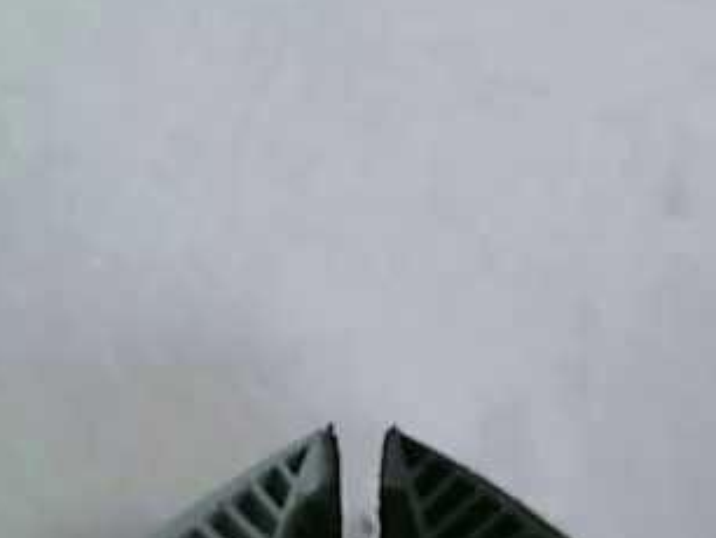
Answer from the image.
Checking: how far is the point at (x=31, y=239) from the point at (x=579, y=300)?
(a) 16 centimetres
(b) 9 centimetres
Answer: b
Work out how far the point at (x=579, y=300) is from the camera's viewpoint.
(a) 5 centimetres
(b) 2 centimetres
(c) 18 centimetres
(d) 9 centimetres
Answer: c
Report the point-to-point distance between the point at (x=656, y=244) and the point at (x=3, y=3).
(a) 31 centimetres
(b) 19 centimetres
(c) 12 centimetres
Answer: c
I want to know how far the point at (x=104, y=447) is from the point at (x=670, y=424).
(a) 2 centimetres
(b) 4 centimetres
(c) 19 centimetres
(d) 9 centimetres
Answer: d
Please report the distance between the lens and the point at (x=656, y=244).
(a) 43 centimetres
(b) 12 centimetres
(c) 28 centimetres
(d) 18 centimetres
Answer: d
is the point at (x=3, y=3) closer than 37 centimetres to the camera
(a) Yes
(b) No
Answer: a
If I'm looking through this camera, how far away is the point at (x=31, y=239)?
(a) 18 centimetres
(b) 10 centimetres
Answer: a
Give me the range from the camera to the point at (x=670, y=424).
(a) 17 centimetres
(b) 10 centimetres
Answer: a
